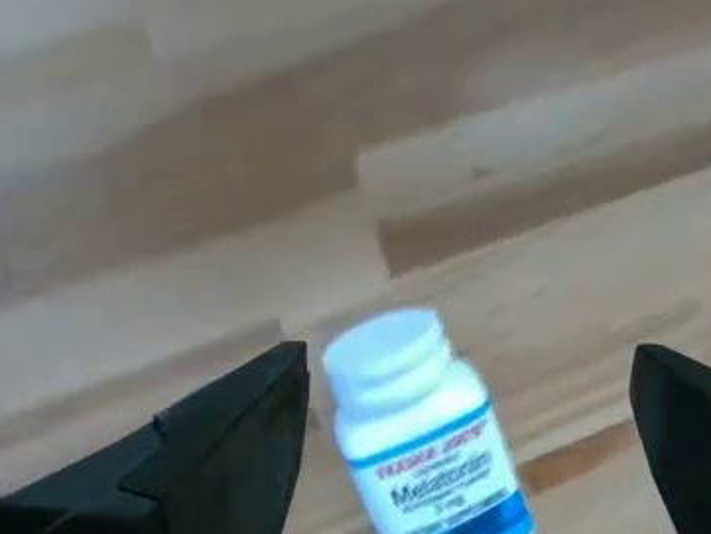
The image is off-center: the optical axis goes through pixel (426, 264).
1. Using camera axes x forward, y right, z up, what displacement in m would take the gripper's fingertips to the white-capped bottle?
(0.084, -0.012, -0.033)
